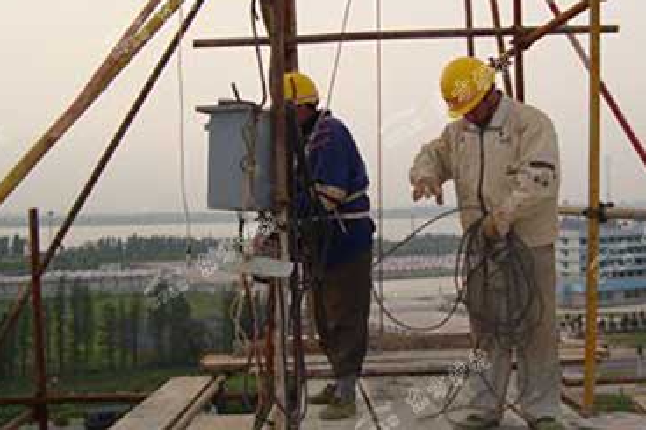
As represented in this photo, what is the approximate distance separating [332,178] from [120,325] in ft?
118

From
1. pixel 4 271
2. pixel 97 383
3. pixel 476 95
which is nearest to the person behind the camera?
pixel 476 95

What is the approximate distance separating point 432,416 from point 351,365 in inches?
22.8

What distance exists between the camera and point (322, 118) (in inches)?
206

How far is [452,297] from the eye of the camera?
5177 millimetres

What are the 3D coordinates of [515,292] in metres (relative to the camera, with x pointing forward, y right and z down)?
(4.63, 0.95, 0.38)

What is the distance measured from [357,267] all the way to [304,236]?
1.75 ft

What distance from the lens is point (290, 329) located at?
5.45 meters

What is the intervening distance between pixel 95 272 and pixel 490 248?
32644 mm

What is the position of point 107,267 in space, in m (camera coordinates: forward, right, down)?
(29.99, -6.62, 1.61)

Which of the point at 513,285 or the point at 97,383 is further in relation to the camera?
the point at 97,383

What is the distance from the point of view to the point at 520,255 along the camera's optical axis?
4.65 metres

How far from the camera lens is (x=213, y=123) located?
4.66 meters

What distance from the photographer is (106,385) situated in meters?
33.9

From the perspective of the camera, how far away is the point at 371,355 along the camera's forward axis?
722 cm

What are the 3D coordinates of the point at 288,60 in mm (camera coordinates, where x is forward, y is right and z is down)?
(7039, -255, -1154)

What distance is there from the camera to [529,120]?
4568 mm

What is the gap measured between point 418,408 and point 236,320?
3.69 ft

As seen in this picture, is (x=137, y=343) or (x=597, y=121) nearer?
(x=597, y=121)

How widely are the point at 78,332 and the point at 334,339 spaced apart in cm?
3713

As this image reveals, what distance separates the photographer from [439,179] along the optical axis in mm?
4901

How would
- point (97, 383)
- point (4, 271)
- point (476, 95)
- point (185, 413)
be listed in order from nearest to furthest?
point (476, 95), point (185, 413), point (4, 271), point (97, 383)

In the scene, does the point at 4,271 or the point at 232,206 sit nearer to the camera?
the point at 232,206
